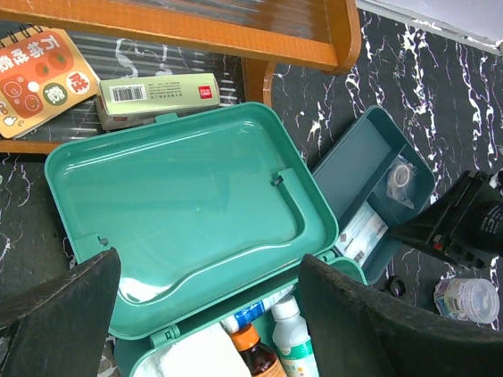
> Are the fingertips left or right of the notebook from this viewpoint?
right
> Horizontally in the image, which side of the small carton at pixel <129, 102> is the gripper on?
right
> Moving the white bottle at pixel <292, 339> toward the small carton at pixel <129, 102>: is that a move to the left or to the right in this view?
left
> The white bottle is the goal: which vertical direction on screen gets the notebook there?
down
